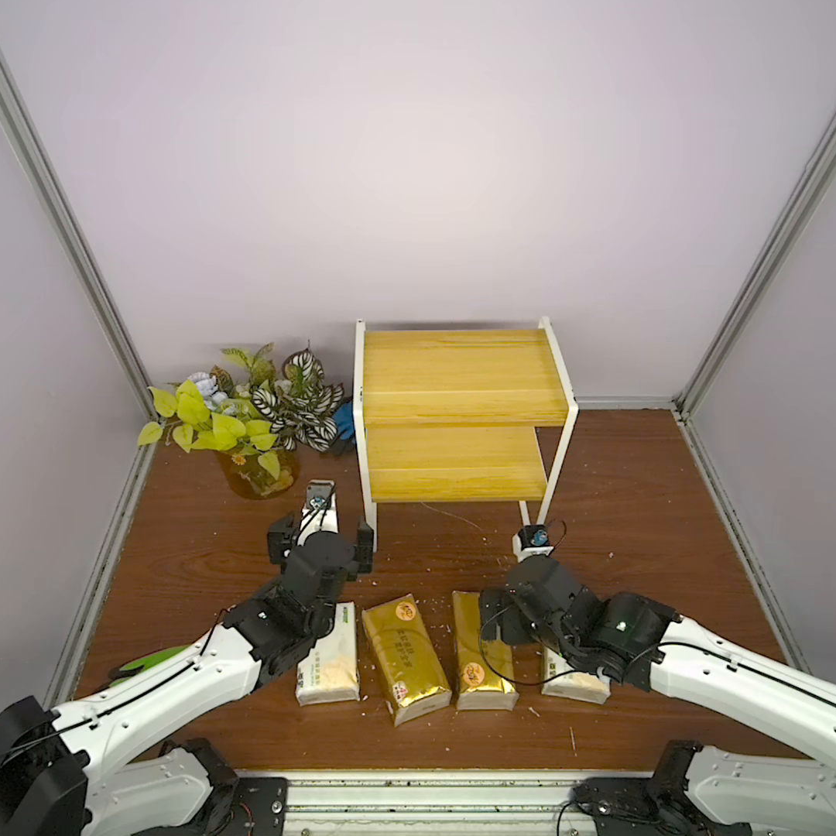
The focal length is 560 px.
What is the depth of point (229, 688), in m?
0.545
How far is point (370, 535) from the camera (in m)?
0.747
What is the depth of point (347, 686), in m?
0.802
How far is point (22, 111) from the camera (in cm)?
80.7
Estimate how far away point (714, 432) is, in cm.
118.9
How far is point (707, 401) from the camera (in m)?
1.217
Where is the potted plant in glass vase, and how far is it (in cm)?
(258, 409), 85.0 cm
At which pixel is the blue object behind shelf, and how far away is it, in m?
(346, 429), 1.154 m
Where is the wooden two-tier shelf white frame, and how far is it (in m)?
(453, 417), 0.764 m
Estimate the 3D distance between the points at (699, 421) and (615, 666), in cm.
90.5
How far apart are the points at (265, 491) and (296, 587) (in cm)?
49.6
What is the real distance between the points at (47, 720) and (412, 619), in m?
0.510
